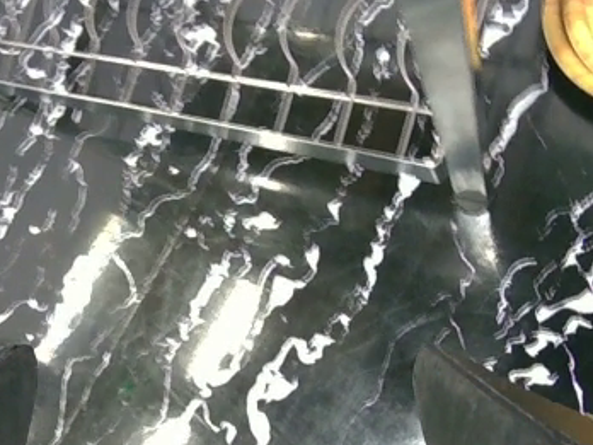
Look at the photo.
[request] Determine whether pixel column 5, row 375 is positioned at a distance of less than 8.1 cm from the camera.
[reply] no
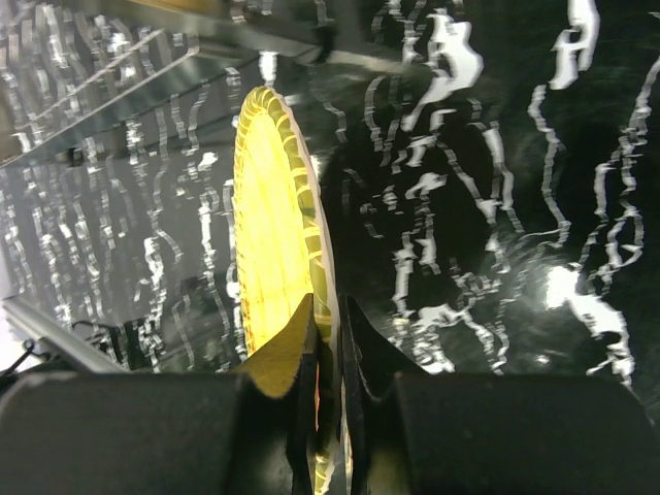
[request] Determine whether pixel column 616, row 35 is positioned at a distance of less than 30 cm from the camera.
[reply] yes
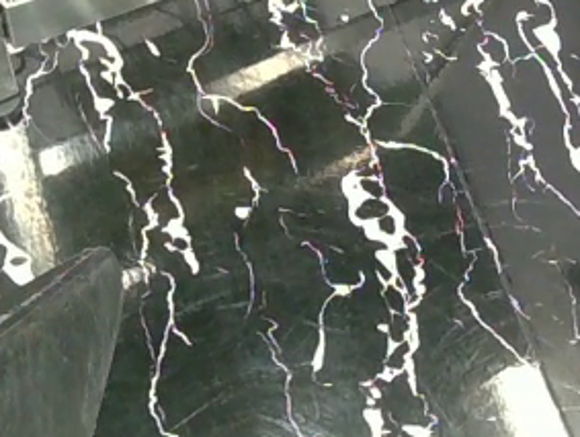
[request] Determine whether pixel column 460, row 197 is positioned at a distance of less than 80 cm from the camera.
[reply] yes
